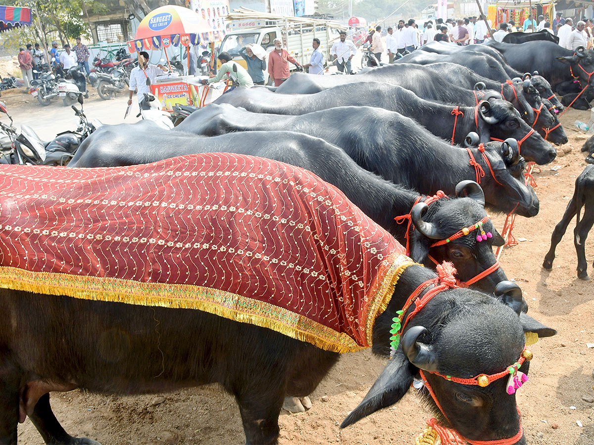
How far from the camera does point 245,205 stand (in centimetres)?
223

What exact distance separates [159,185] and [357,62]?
77.4 ft

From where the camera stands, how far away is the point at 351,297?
7.23 ft

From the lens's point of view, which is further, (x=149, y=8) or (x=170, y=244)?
(x=149, y=8)

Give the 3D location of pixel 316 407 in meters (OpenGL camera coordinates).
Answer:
(0.13, -1.30, -3.35)

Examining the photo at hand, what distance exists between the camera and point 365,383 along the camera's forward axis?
357 cm

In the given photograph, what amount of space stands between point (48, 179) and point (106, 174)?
0.31 metres

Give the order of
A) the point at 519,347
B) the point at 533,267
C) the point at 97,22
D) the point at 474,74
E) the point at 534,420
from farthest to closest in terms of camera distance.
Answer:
the point at 97,22 → the point at 474,74 → the point at 533,267 → the point at 534,420 → the point at 519,347

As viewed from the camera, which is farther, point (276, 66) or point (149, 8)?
point (149, 8)

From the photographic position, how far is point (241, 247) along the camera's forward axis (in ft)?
7.06

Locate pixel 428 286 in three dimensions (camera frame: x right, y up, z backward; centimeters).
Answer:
(57, -28, -208)

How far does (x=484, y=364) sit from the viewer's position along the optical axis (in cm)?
176

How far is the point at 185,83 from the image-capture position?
31.5ft

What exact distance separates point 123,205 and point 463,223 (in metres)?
1.99

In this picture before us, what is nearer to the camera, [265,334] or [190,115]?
[265,334]

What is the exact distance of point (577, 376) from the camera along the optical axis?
335 centimetres

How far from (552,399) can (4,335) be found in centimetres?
329

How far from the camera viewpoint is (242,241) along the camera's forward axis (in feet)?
7.08

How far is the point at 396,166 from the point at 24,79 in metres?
20.8

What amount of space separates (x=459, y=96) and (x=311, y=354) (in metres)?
5.69

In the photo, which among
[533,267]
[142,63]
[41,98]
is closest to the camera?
[533,267]

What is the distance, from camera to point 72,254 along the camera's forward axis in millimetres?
2180

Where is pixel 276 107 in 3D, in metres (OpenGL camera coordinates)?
(-0.25, 1.42, -5.88)
